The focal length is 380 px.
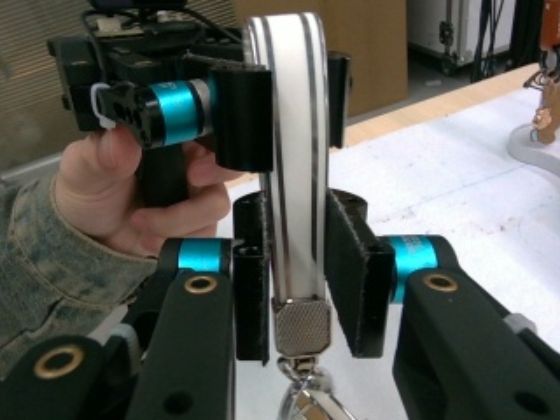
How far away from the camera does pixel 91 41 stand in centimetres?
14.9

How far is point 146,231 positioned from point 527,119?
16.55 inches

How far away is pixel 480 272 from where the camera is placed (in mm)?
285

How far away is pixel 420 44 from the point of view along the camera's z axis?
6.990 ft

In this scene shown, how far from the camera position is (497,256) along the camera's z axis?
0.29m

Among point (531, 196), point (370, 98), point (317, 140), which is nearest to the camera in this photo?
point (317, 140)

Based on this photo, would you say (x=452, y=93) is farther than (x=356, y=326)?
Yes

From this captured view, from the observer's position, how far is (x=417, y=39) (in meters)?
2.15

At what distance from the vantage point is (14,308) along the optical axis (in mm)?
233

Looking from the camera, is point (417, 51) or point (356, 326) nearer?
point (356, 326)

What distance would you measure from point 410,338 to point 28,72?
241.8 cm

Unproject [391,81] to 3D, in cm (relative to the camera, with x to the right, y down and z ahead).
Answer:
(54.2, -63.2, 189.8)

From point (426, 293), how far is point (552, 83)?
347mm

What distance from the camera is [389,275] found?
7.7 cm

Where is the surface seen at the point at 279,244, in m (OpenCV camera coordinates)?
(0.000, 0.008, 0.093)

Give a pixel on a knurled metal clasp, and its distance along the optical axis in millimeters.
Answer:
(303, 324), 96 millimeters

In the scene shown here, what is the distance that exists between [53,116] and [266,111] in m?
2.43

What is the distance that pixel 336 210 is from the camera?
0.299 ft
